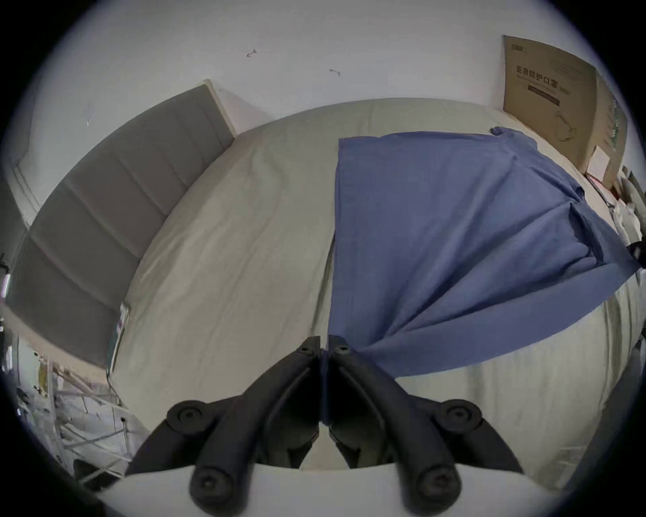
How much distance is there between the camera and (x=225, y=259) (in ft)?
0.866

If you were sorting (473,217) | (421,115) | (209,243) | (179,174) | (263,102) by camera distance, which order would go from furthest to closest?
(263,102) → (179,174) → (421,115) → (209,243) → (473,217)

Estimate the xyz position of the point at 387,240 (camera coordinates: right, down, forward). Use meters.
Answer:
(0.071, -0.021, 0.204)

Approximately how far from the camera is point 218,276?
9.79 inches

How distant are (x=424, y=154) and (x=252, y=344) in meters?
0.389

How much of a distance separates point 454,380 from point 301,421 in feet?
0.446

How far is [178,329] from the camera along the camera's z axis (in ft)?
0.698

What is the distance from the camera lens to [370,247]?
8.08 inches

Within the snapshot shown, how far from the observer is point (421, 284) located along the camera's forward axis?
16.6cm

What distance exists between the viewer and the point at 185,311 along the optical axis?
0.229 m

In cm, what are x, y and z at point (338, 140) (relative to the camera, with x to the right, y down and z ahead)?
(3.7, -28.3, 40.1)

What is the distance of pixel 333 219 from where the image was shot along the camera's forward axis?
0.827 feet

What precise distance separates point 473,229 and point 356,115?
56.5 centimetres

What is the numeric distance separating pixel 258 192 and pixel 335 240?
219mm

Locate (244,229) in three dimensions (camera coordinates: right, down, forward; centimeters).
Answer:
(-12.9, -4.9, 29.2)

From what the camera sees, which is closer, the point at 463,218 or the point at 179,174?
the point at 463,218

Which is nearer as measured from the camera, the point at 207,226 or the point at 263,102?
the point at 207,226

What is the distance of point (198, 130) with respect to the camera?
0.557m

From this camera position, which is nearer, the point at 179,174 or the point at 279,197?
the point at 279,197

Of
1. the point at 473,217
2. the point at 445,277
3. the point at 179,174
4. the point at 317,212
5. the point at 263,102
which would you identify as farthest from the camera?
the point at 263,102

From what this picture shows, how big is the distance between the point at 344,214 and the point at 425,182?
13.2cm

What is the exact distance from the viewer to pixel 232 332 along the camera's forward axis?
0.194m

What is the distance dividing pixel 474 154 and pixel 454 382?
37.0 cm
